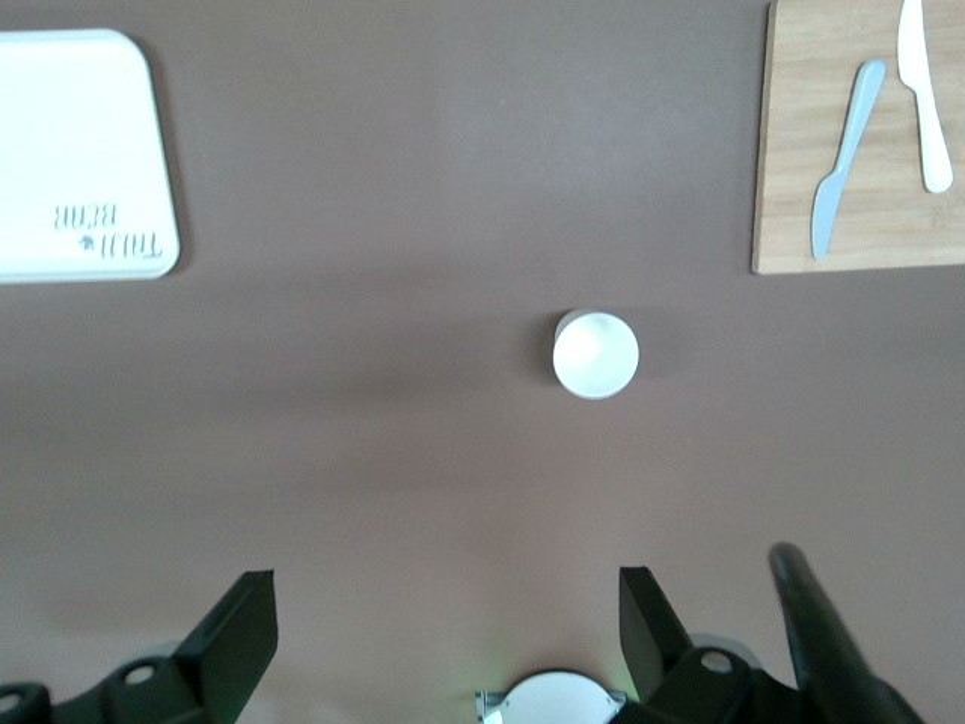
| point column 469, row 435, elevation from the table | 0 centimeters. |
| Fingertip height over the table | 44 centimeters. |
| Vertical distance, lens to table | 58 centimeters. |
